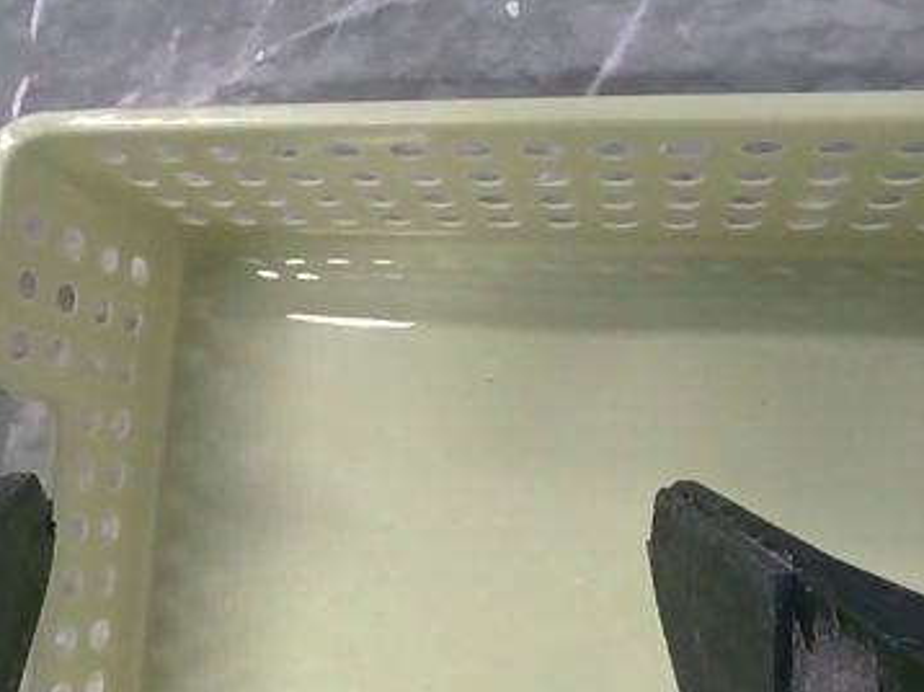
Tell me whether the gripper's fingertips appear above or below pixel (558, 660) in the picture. above
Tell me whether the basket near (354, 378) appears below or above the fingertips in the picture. above
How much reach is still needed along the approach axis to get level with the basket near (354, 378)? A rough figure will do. 10 cm
